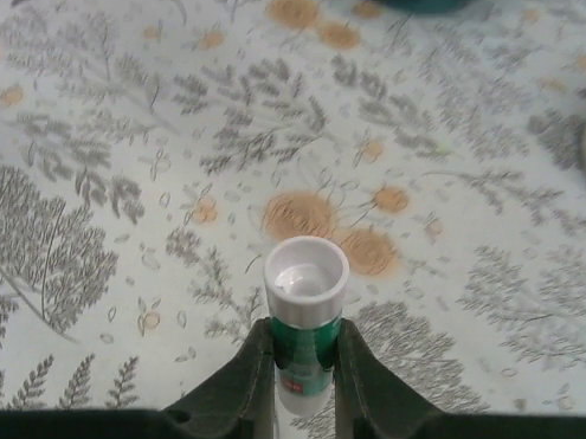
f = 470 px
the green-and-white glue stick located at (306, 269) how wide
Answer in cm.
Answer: 1.7 centimeters
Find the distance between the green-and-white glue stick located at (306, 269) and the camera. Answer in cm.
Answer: 11.3 centimeters
